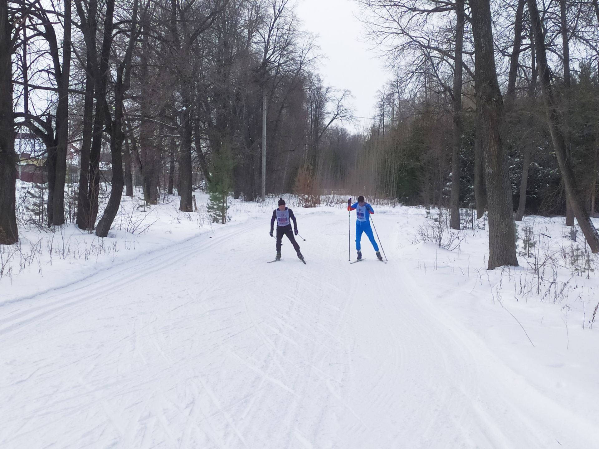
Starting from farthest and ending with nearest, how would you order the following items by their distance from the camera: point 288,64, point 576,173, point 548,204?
point 288,64 > point 548,204 > point 576,173

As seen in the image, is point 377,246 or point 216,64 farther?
point 216,64

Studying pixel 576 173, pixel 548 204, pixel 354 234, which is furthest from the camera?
pixel 548 204

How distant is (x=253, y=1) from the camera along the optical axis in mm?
31422

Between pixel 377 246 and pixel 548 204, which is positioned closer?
pixel 377 246

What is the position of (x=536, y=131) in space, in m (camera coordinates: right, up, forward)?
(10.05, 3.96, 19.52)

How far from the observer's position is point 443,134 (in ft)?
73.5

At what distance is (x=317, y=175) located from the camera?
37.9 meters

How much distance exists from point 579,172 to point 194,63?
67.2ft

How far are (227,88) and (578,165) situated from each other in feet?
63.0

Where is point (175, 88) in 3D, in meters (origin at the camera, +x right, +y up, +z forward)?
(-4.31, 4.74, 16.05)

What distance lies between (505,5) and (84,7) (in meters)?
11.9

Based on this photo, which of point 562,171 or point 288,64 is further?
point 288,64

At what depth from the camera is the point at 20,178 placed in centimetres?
1582

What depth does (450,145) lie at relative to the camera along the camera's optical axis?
23.5m

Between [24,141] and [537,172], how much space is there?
1226 inches

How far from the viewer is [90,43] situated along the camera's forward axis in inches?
484

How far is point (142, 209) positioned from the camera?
2709cm

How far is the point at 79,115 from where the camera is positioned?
14562mm

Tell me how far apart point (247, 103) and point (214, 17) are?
1884 centimetres

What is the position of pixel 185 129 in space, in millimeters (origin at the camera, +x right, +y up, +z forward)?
(-6218, 5183, 25047)

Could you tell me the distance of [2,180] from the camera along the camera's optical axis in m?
11.1

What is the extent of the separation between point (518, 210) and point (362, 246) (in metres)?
14.3
